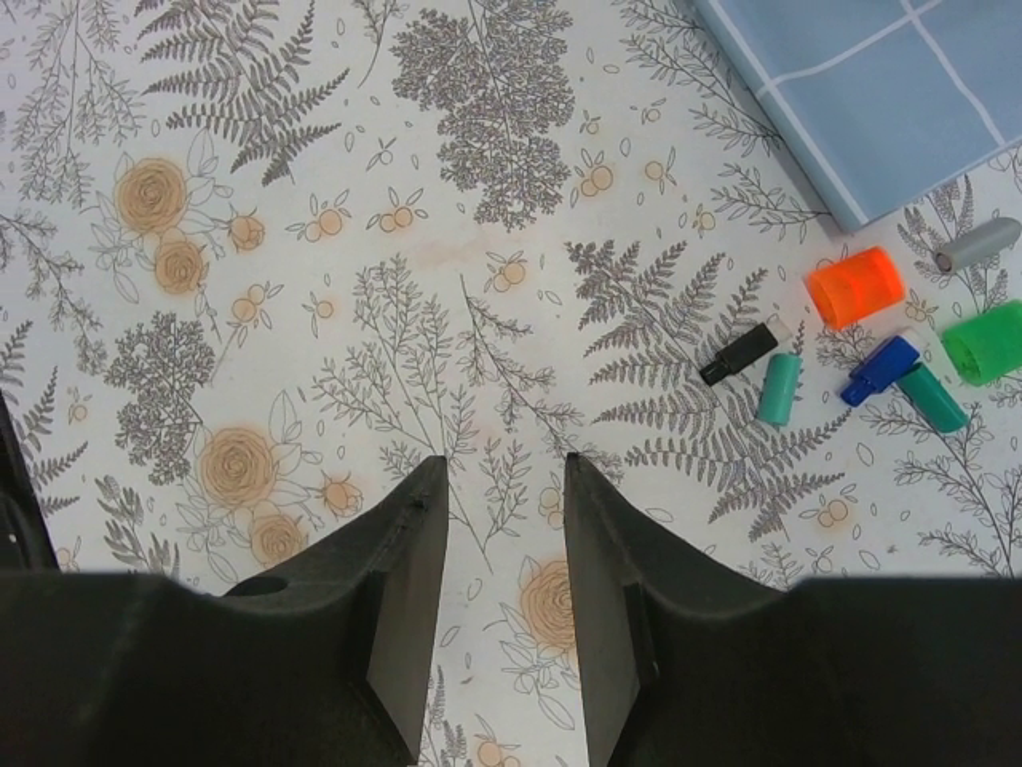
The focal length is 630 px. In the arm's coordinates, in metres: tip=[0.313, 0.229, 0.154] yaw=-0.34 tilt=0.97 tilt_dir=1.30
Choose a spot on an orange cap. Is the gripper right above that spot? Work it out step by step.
Orange cap: pixel (856, 286)
Spot straight below the gripper: (542, 461)
Error right in the picture ~ 0.133 m
Error up in the picture ~ 0.074 m
Picture right, in the arm's axes = (cos(yaw), sin(yaw)) = (cos(-0.34), sin(-0.34)) = (0.943, -0.333)
Picture up, in the arm's axes = (-sin(yaw), cos(yaw)) = (0.333, 0.943)
Move = error right * picture right + error up * picture up = 0.133 * (0.943, -0.333) + 0.074 * (0.333, 0.943) = (0.150, 0.025) m
Target = tip + move = (0.313, 0.229) + (0.150, 0.025) = (0.463, 0.254) m
Length of the move = sqrt(0.150**2 + 0.025**2) = 0.152 m
Lined up (within 0.02 m)? 0.152 >= 0.02, so no
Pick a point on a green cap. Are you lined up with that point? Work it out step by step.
Green cap: pixel (920, 384)
Spot straight below the gripper: (542, 461)
Error right in the picture ~ 0.159 m
Error up in the picture ~ 0.033 m
Picture right, in the arm's axes = (cos(yaw), sin(yaw)) = (cos(-0.34), sin(-0.34)) = (0.943, -0.333)
Picture up, in the arm's axes = (-sin(yaw), cos(yaw)) = (0.333, 0.943)
Move = error right * picture right + error up * picture up = 0.159 * (0.943, -0.333) + 0.033 * (0.333, 0.943) = (0.161, -0.022) m
Target = tip + move = (0.313, 0.229) + (0.161, -0.022) = (0.474, 0.207) m
Length of the move = sqrt(0.161**2 + (-0.022)**2) = 0.162 m
Lined up (within 0.02 m)? 0.162 >= 0.02, so no
